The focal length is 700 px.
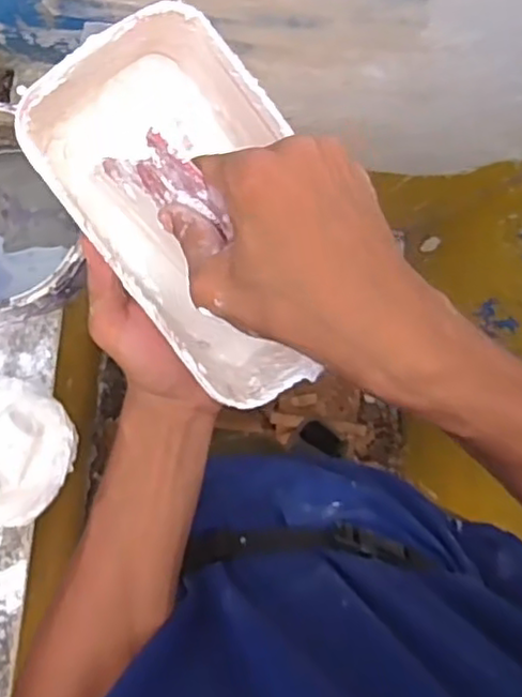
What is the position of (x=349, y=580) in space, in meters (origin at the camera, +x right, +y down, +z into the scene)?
(0.049, 0.135, 0.477)

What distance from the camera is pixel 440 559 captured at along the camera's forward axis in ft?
1.87

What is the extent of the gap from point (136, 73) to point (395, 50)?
39.0 centimetres

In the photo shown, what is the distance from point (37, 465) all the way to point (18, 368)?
10.4 cm

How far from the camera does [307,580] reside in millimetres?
480

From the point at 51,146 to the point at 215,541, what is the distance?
32.7 centimetres

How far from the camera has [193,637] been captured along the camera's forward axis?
1.428 ft

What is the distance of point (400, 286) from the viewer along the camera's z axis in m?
0.28

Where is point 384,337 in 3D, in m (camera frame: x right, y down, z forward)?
(0.044, -0.007, 0.274)

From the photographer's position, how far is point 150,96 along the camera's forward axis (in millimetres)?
376

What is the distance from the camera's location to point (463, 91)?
0.79 m

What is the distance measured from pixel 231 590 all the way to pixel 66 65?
13.53 inches

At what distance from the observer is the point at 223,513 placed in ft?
1.91

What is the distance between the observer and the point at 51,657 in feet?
1.33

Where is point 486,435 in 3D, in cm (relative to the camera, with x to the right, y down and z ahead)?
(8.3, 2.9, 29.5)

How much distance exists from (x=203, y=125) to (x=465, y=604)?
31.1 cm

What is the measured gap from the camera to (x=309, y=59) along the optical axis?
0.70 meters
